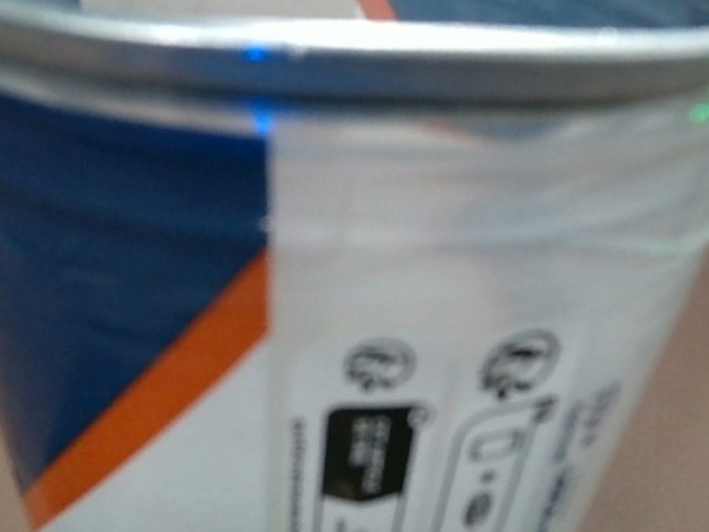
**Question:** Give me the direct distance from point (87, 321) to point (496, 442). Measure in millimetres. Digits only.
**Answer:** 42

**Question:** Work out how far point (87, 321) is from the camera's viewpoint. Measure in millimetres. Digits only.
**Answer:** 69

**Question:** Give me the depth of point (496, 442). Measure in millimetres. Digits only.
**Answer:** 75

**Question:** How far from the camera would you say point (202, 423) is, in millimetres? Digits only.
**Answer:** 70

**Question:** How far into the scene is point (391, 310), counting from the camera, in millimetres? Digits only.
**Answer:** 65

